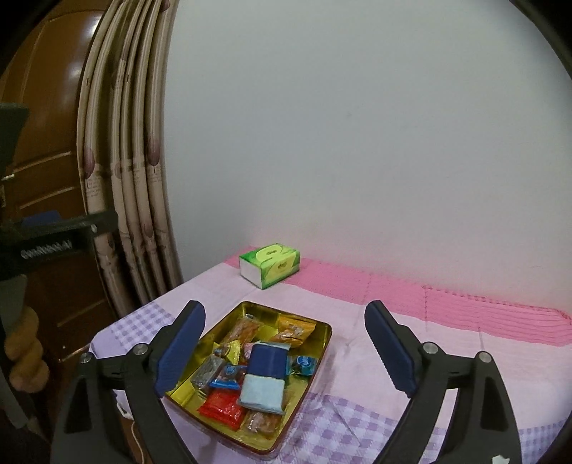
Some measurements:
Input: Determine the additional camera distance of the gold metal tray at pixel <315, 352> over pixel <204, 374>. Measure in m. Reply in plain English.
Output: It's 0.09 m deeper.
Input: Estimate how far from the lens the red packet at pixel <223, 409> is. Measure in m. Reply in plain English.
Output: Approximately 0.23 m.
Input: In the actual world, the green tissue box at pixel <270, 265> is how far from the pink mat at pixel <465, 303> in m? Reply in plain English.
Output: That's roughly 0.53 m.
Input: Work out whether the pink mat at pixel <465, 303> or pixel <270, 173> is the more distant one. Reply in plain English.
Output: I think pixel <270, 173>.
Input: Would you say pixel <162, 166> or the green tissue box at pixel <270, 265> is farther from the camera? Reply in plain English.
Output: Pixel <162, 166> is the more distant one.
Input: What's the additional depth of pixel <247, 148> compared with pixel <374, 103> in m? Reply in plain English.
Output: Depth difference is 0.23 m.
